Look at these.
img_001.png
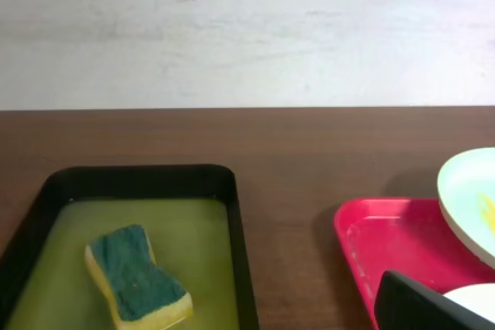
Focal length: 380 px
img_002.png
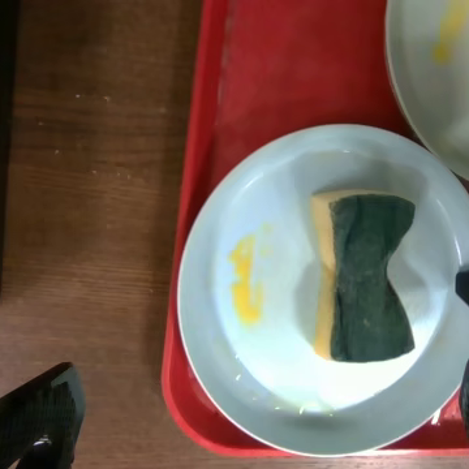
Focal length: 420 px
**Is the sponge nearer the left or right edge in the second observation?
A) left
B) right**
B

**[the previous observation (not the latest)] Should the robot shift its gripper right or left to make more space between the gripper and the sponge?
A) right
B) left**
A

